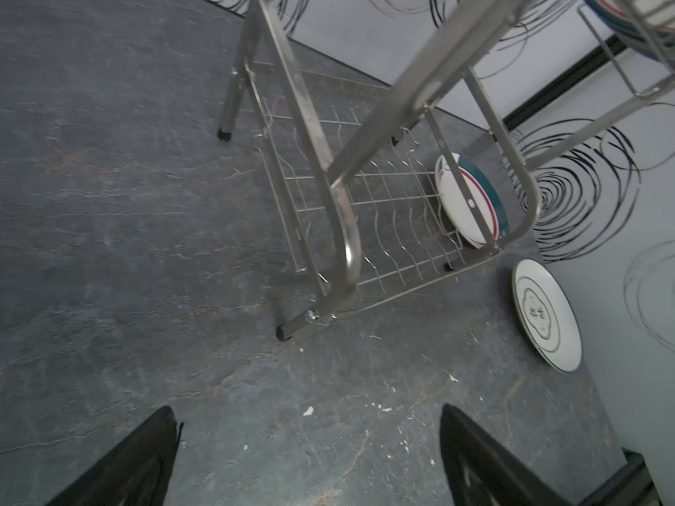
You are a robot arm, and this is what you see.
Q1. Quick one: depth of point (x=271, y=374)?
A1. Roughly 264 mm.

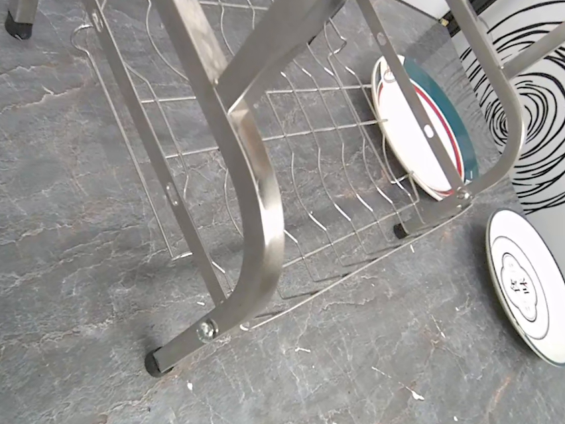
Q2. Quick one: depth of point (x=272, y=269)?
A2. Roughly 174 mm.

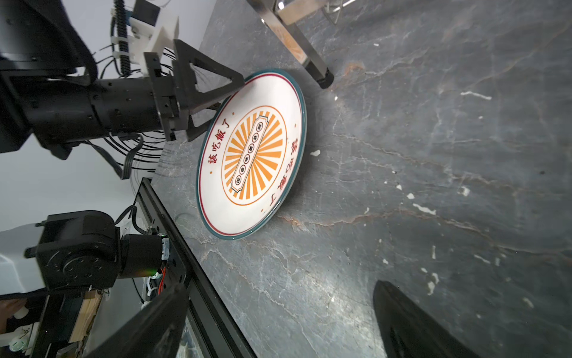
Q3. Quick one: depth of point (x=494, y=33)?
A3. Roughly 126 mm.

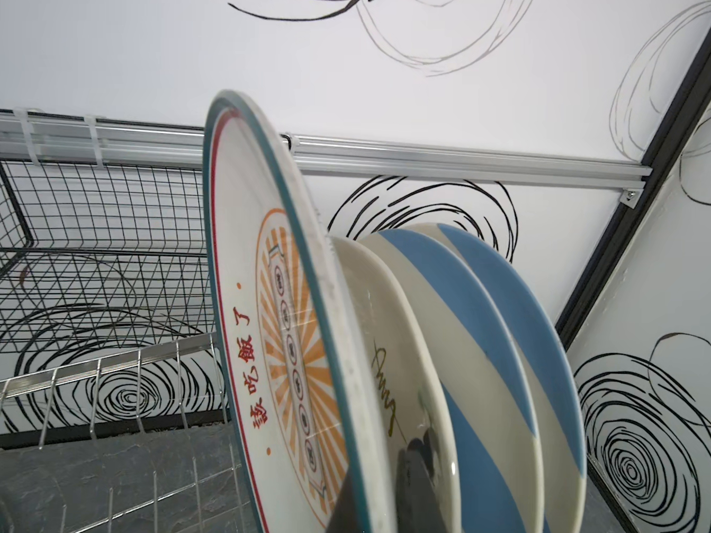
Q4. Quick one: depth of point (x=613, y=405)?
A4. Roughly 580 mm.

